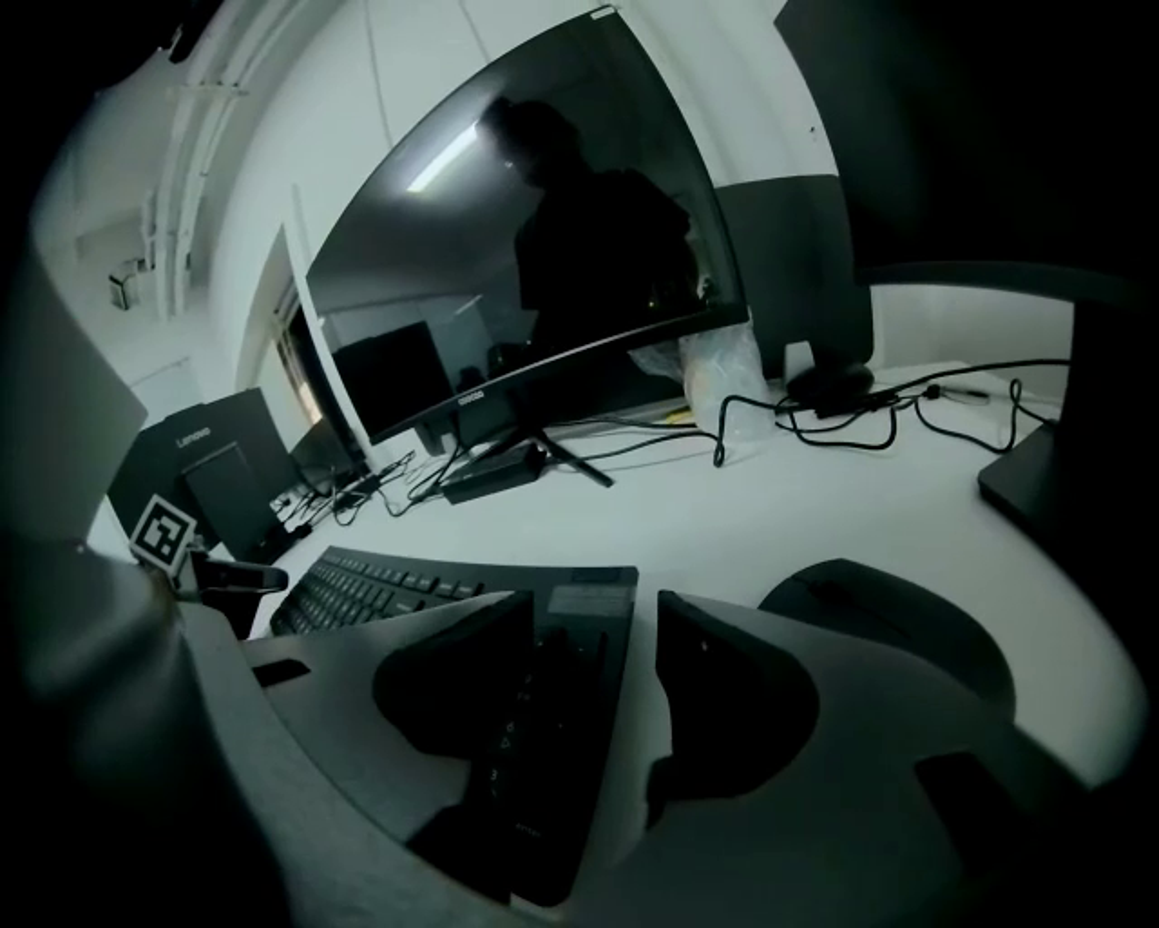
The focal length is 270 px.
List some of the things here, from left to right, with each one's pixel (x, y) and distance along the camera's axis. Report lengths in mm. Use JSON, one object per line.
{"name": "black power adapter", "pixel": [524, 464], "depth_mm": 302}
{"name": "clear plastic bag", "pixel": [714, 365], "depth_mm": 236}

